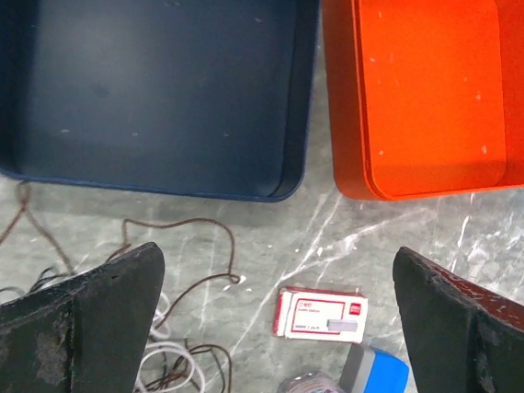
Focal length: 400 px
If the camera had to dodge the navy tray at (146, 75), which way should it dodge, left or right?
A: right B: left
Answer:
A
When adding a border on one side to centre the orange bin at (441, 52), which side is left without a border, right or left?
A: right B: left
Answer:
B
